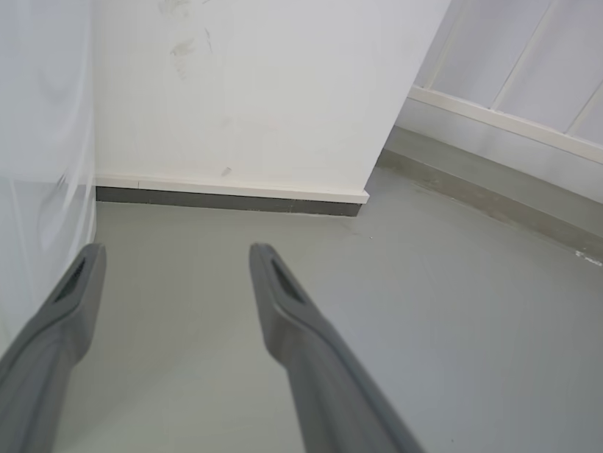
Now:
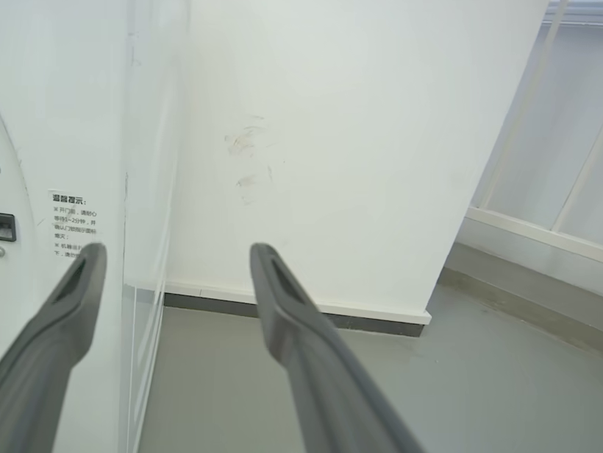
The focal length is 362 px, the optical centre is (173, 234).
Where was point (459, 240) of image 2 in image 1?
[400, 124]
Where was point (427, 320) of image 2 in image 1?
[365, 199]
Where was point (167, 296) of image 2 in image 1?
[99, 190]
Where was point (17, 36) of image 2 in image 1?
out of view
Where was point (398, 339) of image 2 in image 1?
[336, 220]
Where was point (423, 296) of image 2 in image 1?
[362, 177]
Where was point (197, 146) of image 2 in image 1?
[118, 1]
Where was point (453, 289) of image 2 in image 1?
[390, 170]
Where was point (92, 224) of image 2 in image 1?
out of view
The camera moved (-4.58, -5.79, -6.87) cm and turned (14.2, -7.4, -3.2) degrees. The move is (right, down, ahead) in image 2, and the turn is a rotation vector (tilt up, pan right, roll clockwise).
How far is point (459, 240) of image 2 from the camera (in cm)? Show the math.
Match in image 1: (400, 124)
Lens distortion: too large to triangulate
Depth ≈ 136.0 cm
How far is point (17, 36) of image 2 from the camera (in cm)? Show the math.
Match in image 1: out of view, so can't triangulate
Depth ≈ 20.4 cm
